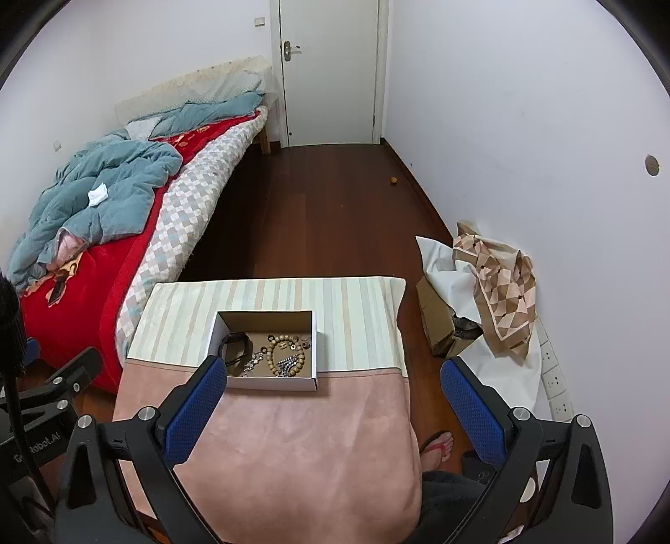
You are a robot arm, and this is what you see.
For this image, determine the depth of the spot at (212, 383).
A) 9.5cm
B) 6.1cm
A
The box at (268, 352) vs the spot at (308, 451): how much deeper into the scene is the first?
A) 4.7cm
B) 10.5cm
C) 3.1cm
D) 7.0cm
B
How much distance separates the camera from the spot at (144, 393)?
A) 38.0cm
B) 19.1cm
A
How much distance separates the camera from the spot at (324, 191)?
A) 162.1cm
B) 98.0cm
A
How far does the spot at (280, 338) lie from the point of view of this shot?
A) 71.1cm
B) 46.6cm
B
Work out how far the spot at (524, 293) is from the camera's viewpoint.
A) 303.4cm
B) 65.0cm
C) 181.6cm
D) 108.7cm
B
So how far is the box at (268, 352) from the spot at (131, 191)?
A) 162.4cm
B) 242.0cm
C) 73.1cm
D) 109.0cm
C
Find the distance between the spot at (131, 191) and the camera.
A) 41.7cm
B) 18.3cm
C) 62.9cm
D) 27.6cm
C
